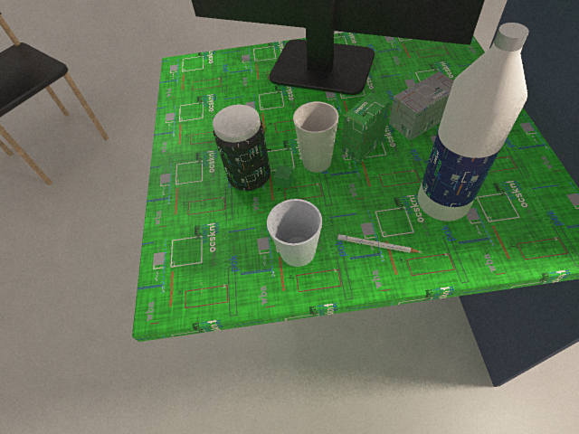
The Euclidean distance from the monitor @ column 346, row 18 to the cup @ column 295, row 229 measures 18.4 inches.
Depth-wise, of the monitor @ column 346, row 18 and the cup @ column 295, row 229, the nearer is the cup.
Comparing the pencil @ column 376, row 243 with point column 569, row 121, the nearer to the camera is the pencil @ column 376, row 243.
